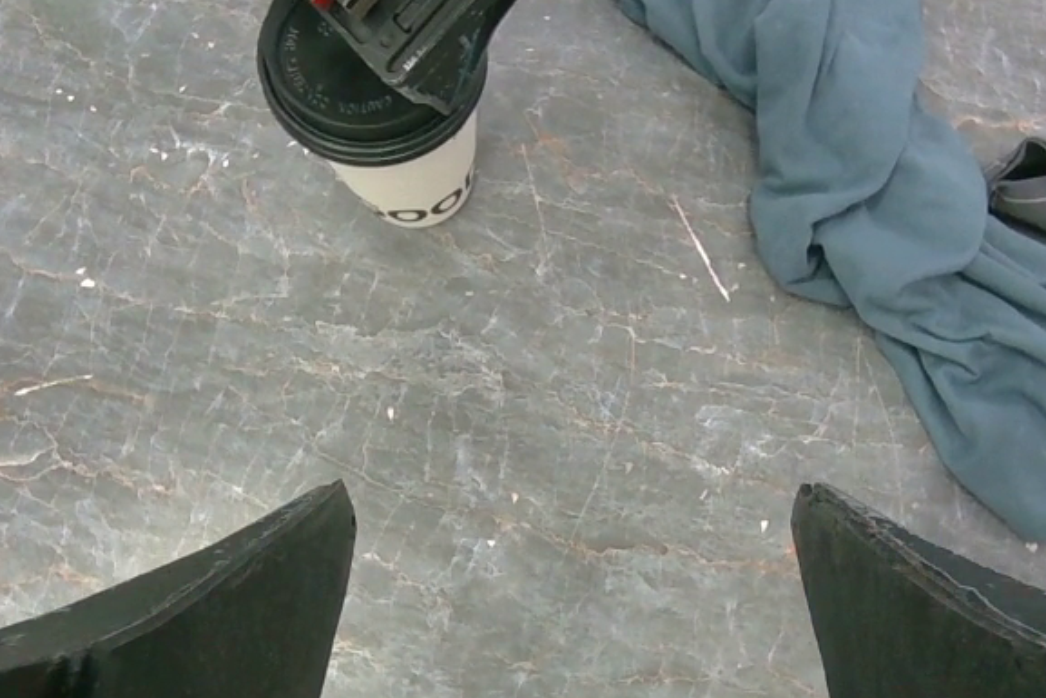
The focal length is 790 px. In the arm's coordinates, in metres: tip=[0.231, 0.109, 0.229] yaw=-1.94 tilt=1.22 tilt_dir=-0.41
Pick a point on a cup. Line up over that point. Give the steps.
Cup: pixel (405, 171)
Going straight down, the gripper lands at: (516, 607)
Offset right in the picture ≈ -0.055 m
Offset up in the picture ≈ 0.167 m
Picture right, in the arm's axes = (cos(yaw), sin(yaw)) = (cos(-1.94), sin(-1.94)) = (-0.361, -0.933)
Picture up, in the arm's axes = (-sin(yaw), cos(yaw)) = (0.933, -0.361)
Move = offset right × picture right + offset up × picture up = -0.055 × (-0.361, -0.933) + 0.167 × (0.933, -0.361) = (0.176, -0.009) m
Goal = tip + move = (0.231, 0.109) + (0.176, -0.009) = (0.407, 0.100) m
Length of the move = √(0.176² + (-0.009)²) = 0.176 m
Lined up before the move (within 0.02 m)? 0.176 ≥ 0.02, so no
